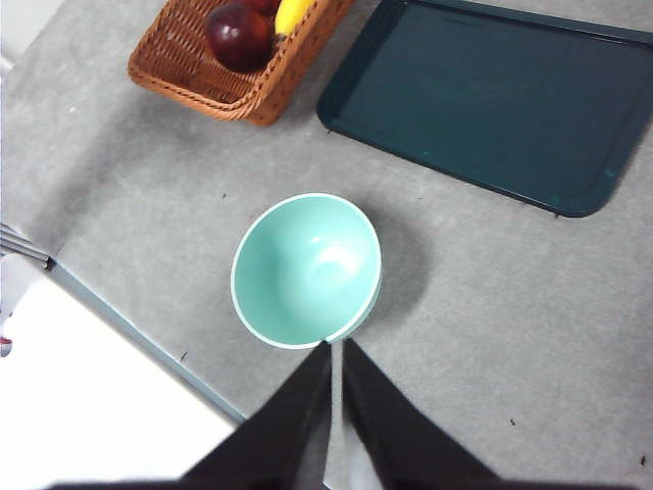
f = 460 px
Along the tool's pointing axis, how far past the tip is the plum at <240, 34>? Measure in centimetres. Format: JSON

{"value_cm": 39.3}

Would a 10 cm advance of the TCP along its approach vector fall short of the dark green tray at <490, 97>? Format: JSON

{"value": true}

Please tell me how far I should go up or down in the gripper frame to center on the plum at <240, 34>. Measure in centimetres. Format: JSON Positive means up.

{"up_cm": 10.0}

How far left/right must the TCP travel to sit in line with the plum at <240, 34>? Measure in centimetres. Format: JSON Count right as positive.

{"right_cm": -9.3}

